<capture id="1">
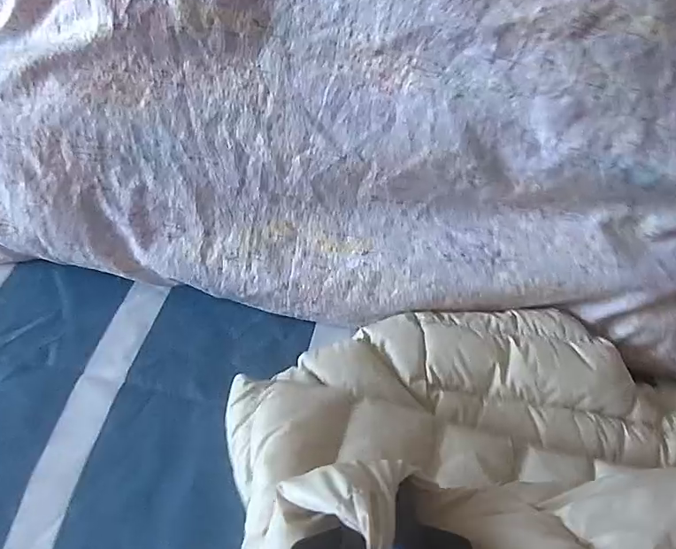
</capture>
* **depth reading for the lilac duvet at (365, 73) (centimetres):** 29.2
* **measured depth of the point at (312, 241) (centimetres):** 33.0
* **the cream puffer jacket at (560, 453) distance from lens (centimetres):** 26.9
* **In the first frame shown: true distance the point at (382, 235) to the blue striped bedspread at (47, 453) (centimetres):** 23.4
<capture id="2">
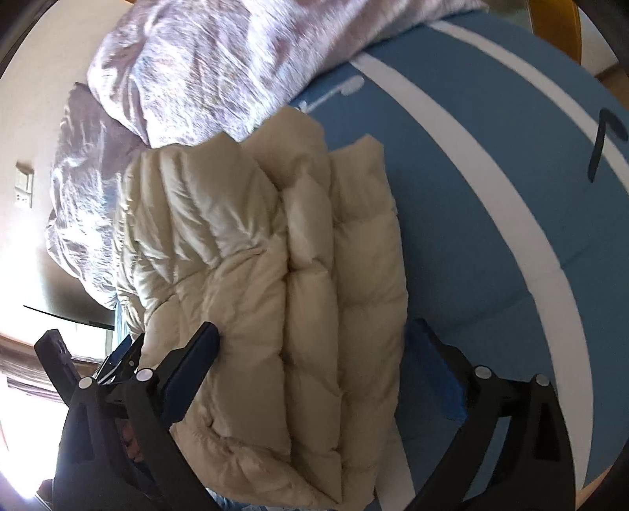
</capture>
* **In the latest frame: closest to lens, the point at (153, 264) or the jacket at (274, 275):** jacket at (274, 275)
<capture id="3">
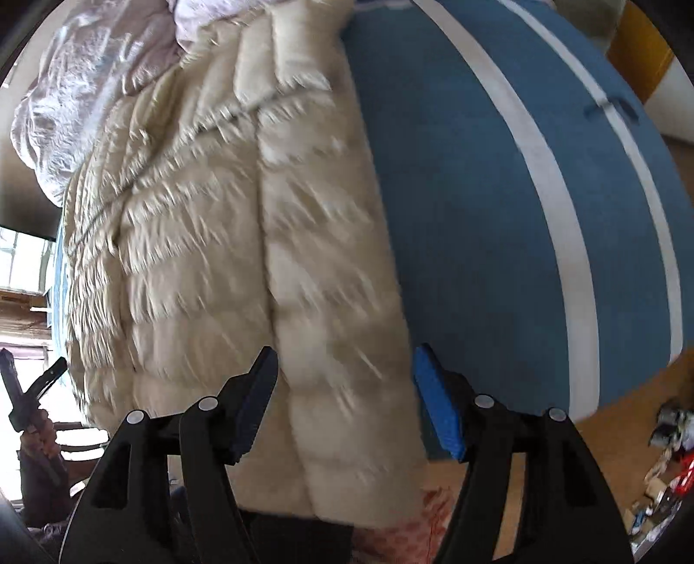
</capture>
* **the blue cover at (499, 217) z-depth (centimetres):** 16.1
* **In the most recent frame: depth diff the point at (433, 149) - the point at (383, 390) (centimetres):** 2.3
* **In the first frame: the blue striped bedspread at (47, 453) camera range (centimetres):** 26.7
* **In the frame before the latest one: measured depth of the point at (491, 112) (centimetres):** 11.7
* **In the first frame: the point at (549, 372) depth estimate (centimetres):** 30.0
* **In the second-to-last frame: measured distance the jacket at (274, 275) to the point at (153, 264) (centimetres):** 9.0
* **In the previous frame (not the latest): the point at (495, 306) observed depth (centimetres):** 10.1
